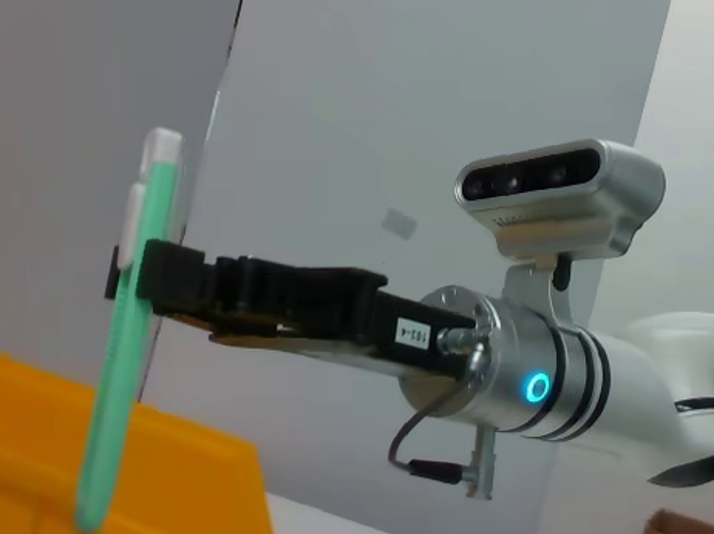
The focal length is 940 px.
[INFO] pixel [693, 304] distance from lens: 102.7 inches
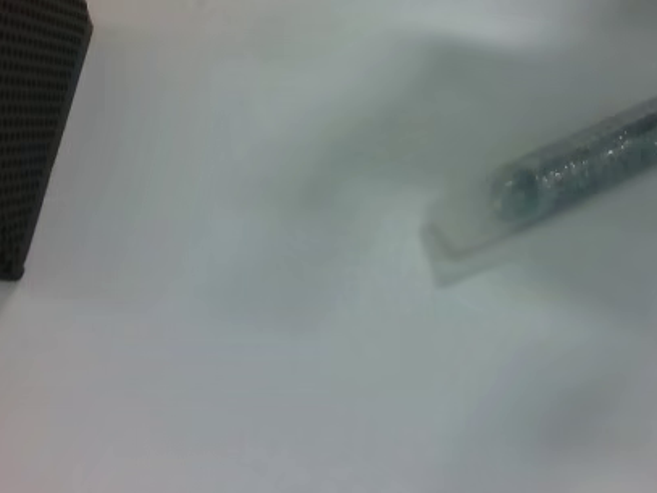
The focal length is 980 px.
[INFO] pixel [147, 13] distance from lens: 10.1 inches
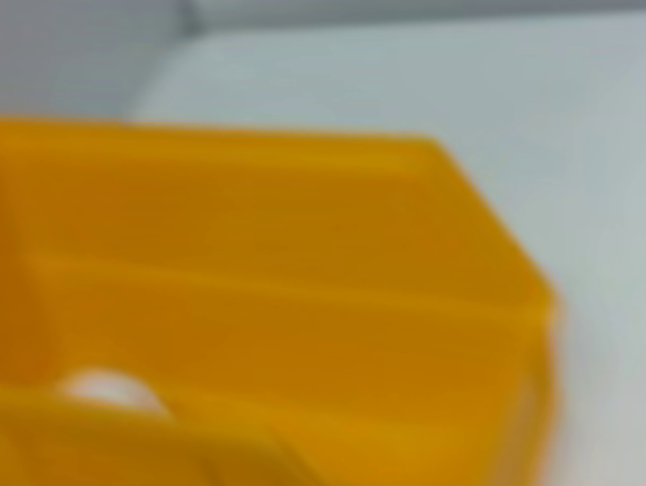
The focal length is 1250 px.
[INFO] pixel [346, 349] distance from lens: 18.3 inches
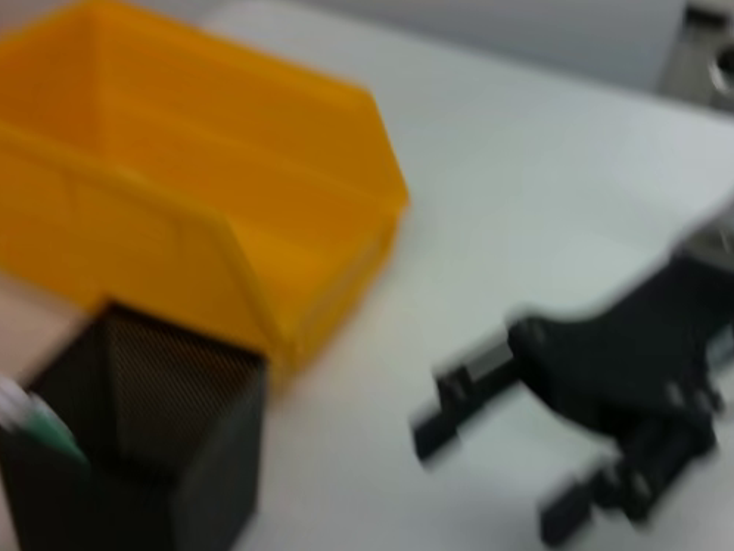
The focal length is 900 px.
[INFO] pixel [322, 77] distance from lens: 19.2 inches
